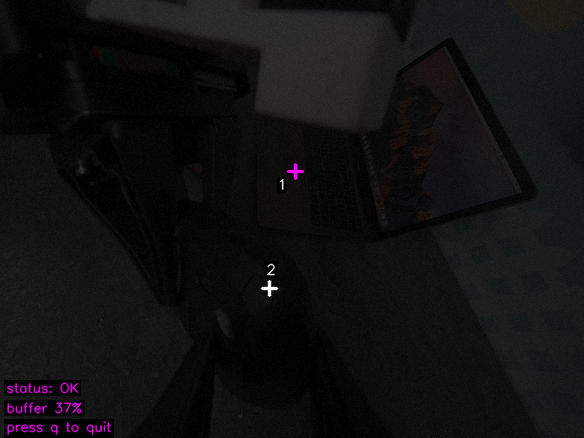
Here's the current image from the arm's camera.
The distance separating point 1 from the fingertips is 370 mm.
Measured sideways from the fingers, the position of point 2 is 2 mm right.
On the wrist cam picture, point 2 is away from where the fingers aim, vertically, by 31 mm up.
